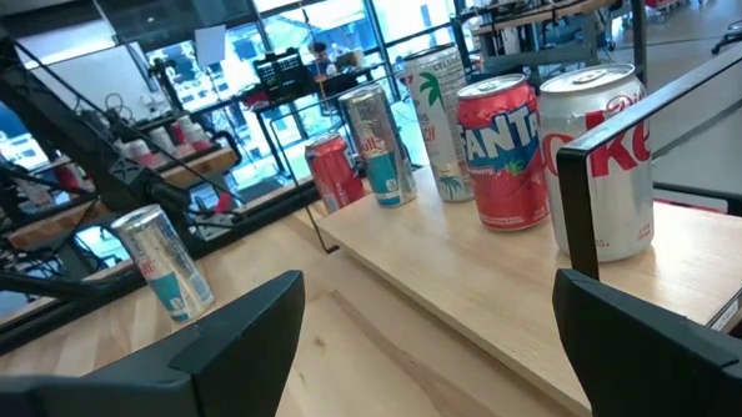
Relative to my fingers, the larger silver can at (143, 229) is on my left.
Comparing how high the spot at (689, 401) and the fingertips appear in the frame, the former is lower.
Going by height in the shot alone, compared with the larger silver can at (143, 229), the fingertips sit lower.
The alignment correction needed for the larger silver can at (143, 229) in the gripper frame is 0.288 m to the left and 0.107 m down.
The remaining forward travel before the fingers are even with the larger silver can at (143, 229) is 0.313 m.
